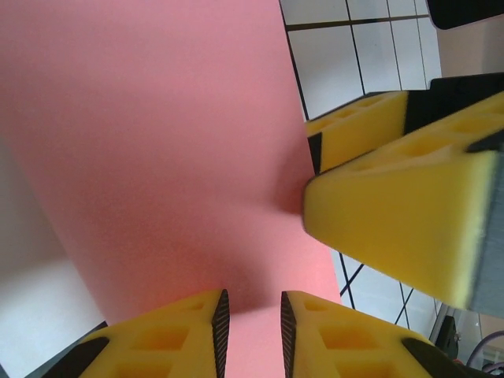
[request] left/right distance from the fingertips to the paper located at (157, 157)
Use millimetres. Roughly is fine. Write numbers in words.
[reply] twenty-eight millimetres left
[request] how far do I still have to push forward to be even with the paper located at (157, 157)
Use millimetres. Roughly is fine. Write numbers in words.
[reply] fourteen millimetres
